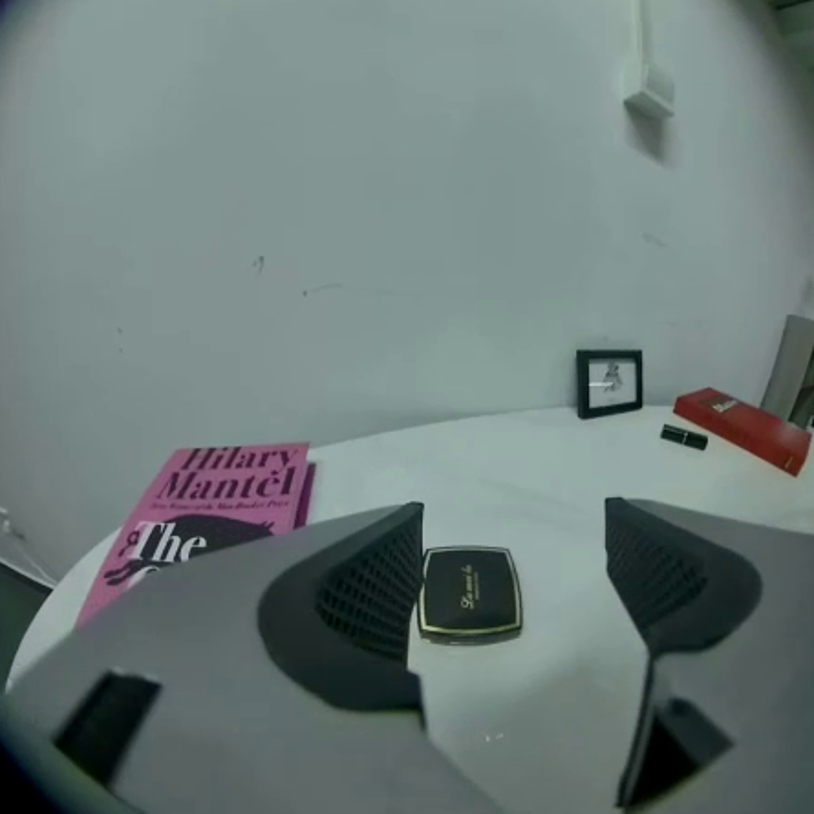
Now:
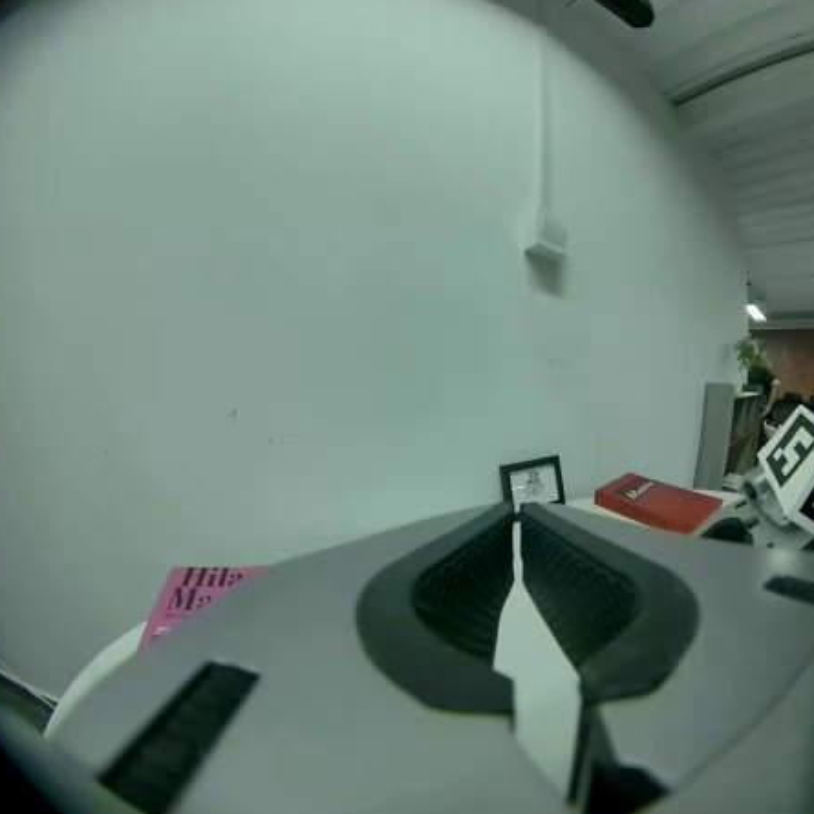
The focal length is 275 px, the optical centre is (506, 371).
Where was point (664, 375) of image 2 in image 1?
[754, 290]
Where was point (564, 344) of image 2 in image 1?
[662, 219]
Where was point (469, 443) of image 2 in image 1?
[547, 316]
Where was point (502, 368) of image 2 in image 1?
[592, 230]
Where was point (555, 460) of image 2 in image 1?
[637, 355]
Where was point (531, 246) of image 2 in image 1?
[633, 95]
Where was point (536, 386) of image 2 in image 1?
[628, 262]
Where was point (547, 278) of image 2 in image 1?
[648, 139]
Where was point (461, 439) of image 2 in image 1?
[539, 310]
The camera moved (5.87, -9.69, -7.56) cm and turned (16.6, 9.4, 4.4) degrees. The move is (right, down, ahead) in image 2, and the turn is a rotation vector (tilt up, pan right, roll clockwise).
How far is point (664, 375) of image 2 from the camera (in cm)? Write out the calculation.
In image 1: (754, 290)
Lens distortion: too large to triangulate
Estimated depth ≈ 87.0 cm
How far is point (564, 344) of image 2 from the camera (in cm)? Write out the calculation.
In image 1: (662, 219)
Lens distortion: too large to triangulate
Estimated depth ≈ 60.9 cm
